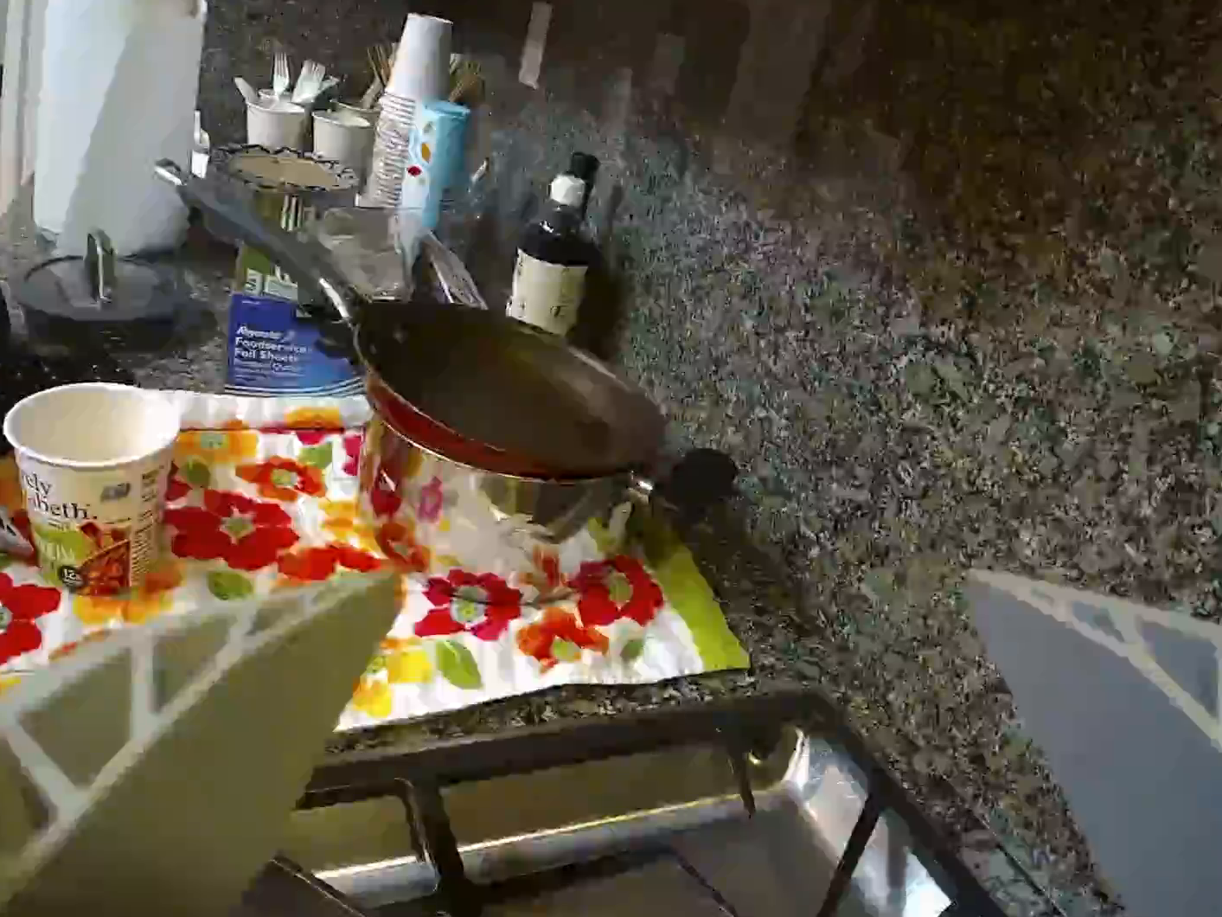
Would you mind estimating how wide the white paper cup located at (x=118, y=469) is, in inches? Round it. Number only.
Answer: 3
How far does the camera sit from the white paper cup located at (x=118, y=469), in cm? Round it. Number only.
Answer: 41
